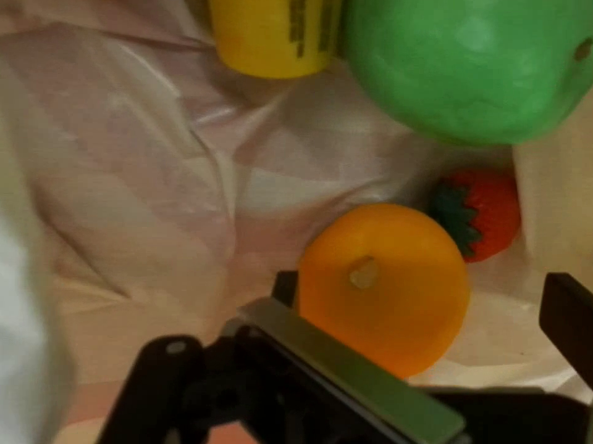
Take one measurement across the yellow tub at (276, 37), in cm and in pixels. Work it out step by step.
Real span: about 3.5 cm
Opposite edges: (214, 39), (337, 39)
Span in the image = 337 - 214 = 123 px
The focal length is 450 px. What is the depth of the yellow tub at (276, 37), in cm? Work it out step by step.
Depth = focal length * real span / span in the image = 450 * 3.5 / 123 = 12.8 cm
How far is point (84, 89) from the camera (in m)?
0.144
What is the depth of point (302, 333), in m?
0.105
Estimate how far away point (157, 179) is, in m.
0.169
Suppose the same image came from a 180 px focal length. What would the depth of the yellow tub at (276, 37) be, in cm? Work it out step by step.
Depth = focal length * real span / span in the image = 180 * 3.5 / 123 = 5.1 cm
